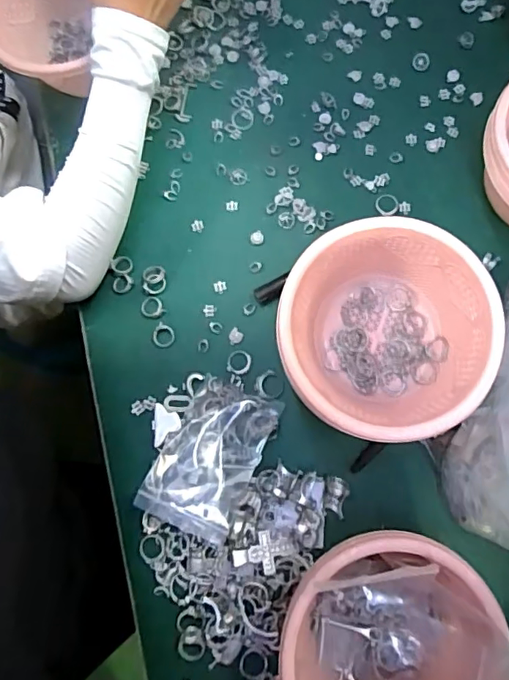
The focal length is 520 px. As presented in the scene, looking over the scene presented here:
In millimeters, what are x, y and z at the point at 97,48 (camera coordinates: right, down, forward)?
(-123, -236, 407)

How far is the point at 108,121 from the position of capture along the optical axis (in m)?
0.425

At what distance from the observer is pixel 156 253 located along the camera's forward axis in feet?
1.695

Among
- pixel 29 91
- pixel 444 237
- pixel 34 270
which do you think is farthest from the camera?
pixel 29 91

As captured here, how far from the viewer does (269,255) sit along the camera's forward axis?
1.661 feet

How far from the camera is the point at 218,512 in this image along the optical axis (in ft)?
1.476

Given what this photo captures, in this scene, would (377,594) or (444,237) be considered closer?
(444,237)

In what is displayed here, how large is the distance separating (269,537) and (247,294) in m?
0.212

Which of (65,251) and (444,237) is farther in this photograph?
(65,251)

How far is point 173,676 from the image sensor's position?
18.42 inches

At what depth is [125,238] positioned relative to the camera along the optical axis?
52.3 centimetres

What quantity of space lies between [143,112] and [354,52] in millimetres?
252

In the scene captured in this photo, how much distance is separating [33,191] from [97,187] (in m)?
0.056

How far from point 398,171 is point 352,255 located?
0.567 ft

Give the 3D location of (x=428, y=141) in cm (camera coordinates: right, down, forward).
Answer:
(18.2, -21.0, 50.5)

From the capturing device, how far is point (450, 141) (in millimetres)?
504

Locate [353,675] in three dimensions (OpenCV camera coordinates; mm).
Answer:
(80, 250, 433)

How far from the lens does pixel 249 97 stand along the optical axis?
1.741ft

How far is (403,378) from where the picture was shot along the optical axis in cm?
42.1

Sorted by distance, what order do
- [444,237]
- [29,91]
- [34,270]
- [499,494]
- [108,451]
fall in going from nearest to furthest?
[444,237] → [499,494] → [34,270] → [108,451] → [29,91]

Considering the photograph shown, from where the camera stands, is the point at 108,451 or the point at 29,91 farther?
the point at 29,91

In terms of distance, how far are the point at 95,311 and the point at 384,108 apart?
357 mm

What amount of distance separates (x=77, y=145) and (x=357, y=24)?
329 mm
